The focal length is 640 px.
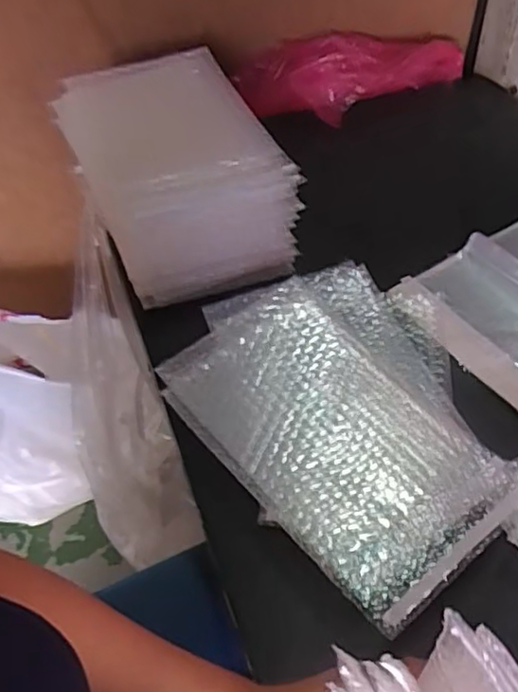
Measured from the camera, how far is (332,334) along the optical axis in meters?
0.640

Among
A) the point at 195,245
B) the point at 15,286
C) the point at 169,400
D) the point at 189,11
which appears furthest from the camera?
the point at 15,286

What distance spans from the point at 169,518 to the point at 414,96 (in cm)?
75.4

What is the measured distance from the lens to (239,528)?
568 mm

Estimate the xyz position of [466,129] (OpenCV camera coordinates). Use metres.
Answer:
(0.313, -0.321, 0.937)

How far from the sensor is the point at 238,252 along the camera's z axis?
2.416ft

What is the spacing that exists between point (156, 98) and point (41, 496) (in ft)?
2.619

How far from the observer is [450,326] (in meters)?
0.710

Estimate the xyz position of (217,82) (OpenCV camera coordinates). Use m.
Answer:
(-0.046, -0.321, 0.818)

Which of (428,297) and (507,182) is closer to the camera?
(428,297)

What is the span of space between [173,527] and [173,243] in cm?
44.4

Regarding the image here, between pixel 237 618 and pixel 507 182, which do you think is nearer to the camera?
pixel 237 618

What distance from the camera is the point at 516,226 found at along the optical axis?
0.816 metres

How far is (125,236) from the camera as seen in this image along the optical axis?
691 millimetres

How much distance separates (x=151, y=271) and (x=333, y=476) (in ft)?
1.025

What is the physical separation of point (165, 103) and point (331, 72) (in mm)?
308

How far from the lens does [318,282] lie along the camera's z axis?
0.724m

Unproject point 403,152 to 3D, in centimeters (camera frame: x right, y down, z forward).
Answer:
(22.4, -29.0, 96.0)

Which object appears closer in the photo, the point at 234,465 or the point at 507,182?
the point at 234,465

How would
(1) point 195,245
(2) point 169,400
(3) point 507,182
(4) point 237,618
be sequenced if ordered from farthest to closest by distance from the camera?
(3) point 507,182 > (1) point 195,245 > (2) point 169,400 > (4) point 237,618

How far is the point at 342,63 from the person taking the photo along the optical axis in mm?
985

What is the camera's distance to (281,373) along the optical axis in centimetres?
61.7

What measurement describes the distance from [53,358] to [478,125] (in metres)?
0.896
